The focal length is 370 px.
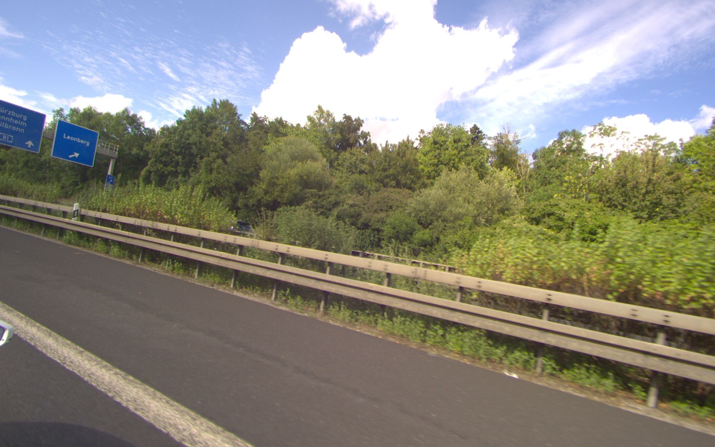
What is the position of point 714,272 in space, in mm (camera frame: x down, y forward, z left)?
(450, 4463, -4320)

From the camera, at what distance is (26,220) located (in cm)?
1531

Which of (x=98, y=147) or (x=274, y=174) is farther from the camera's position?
(x=98, y=147)

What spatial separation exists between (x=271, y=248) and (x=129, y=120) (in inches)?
2195

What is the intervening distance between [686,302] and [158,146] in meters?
47.2

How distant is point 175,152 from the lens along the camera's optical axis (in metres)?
42.6

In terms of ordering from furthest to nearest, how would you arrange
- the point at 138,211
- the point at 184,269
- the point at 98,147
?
the point at 98,147 > the point at 138,211 > the point at 184,269

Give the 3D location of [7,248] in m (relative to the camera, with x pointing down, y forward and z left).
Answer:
(0.36, 9.20, 8.80)

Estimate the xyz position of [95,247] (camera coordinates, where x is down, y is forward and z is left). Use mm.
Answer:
(435, 11933, 8557)

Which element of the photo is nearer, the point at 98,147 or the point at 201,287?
the point at 201,287

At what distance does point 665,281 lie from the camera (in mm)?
4827

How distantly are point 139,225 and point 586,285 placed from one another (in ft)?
36.6

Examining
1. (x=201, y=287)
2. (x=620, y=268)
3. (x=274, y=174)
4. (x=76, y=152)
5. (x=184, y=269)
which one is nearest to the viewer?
(x=620, y=268)

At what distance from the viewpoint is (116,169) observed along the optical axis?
53777mm

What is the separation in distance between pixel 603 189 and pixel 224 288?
28612mm

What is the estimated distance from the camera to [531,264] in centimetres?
552

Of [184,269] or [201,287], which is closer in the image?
[201,287]

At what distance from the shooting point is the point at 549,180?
37.6 metres

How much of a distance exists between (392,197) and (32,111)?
124 feet

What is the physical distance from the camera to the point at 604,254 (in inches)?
201

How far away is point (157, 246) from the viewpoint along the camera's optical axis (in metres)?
9.87

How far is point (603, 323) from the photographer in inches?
243

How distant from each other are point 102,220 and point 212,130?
33717mm
